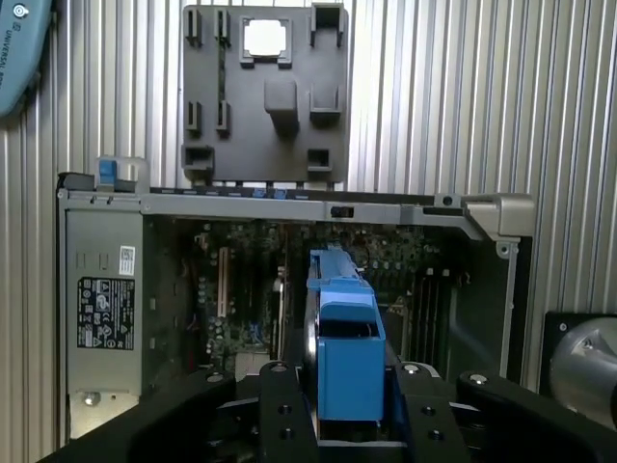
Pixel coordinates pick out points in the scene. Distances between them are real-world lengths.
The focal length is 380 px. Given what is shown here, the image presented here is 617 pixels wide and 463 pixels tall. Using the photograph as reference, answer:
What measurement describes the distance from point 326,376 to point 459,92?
47.3 cm

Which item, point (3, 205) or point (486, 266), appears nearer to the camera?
point (486, 266)

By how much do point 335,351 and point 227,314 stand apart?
0.38m

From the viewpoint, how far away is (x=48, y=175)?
48.9 centimetres

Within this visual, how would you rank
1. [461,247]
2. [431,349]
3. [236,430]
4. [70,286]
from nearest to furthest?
[236,430] < [70,286] < [461,247] < [431,349]

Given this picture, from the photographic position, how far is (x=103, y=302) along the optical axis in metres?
0.33

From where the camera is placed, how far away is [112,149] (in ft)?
1.60

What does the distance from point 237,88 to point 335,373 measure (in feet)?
1.43

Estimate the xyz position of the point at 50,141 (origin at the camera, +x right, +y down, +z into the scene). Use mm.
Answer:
(-334, -122, 486)

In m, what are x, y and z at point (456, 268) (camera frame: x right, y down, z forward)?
(0.180, 0.040, 0.465)

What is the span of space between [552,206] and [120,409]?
0.56m

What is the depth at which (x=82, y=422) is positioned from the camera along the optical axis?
0.34 metres

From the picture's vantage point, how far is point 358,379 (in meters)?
0.12

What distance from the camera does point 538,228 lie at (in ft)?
1.65

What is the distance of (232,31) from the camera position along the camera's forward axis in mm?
468

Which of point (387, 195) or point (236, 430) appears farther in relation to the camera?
point (387, 195)

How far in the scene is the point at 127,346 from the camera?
1.105 feet

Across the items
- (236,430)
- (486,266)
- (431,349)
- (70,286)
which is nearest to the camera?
(236,430)

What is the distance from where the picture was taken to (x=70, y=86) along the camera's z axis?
0.48m

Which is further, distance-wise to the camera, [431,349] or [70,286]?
[431,349]

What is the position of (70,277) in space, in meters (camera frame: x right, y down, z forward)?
(-0.209, 0.036, 0.332)

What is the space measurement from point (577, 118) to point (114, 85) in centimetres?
60.3

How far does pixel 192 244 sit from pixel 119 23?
0.980 feet
